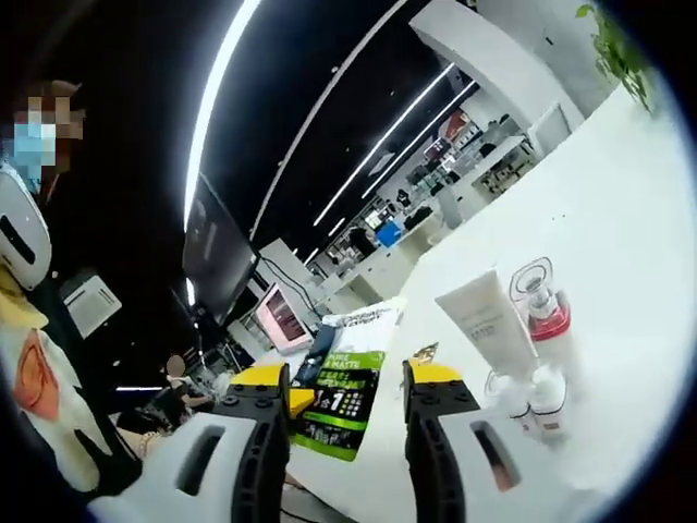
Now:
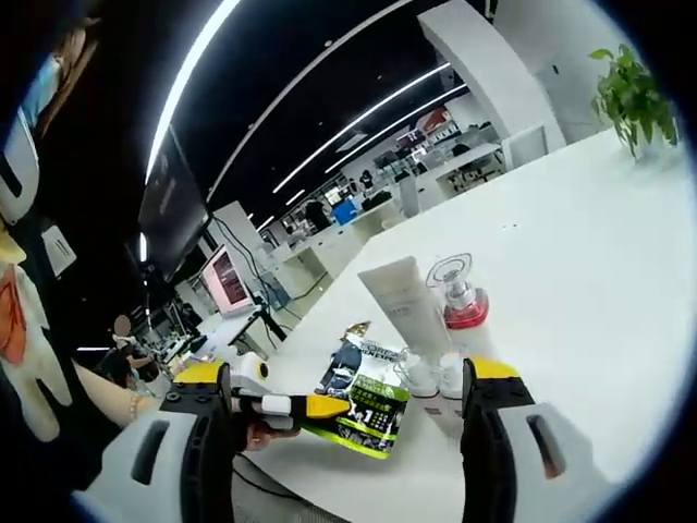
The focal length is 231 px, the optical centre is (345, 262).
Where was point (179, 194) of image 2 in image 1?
[221, 238]
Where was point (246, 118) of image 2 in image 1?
[274, 156]
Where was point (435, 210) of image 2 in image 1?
[479, 217]
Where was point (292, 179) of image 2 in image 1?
[330, 209]
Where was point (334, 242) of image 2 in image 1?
[384, 266]
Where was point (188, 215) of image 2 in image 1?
[234, 257]
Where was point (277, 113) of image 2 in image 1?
[303, 147]
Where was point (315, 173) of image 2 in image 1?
[352, 200]
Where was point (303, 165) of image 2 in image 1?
[339, 193]
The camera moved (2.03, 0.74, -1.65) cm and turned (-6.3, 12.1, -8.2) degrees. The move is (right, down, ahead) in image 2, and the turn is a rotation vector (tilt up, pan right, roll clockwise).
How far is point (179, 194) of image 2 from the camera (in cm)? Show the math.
Match in image 1: (221, 238)
Lens distortion: too large to triangulate
Estimated depth: about 54.8 cm
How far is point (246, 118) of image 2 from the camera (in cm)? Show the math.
Match in image 1: (274, 156)
Lens distortion: too large to triangulate
Estimated depth: about 253.5 cm
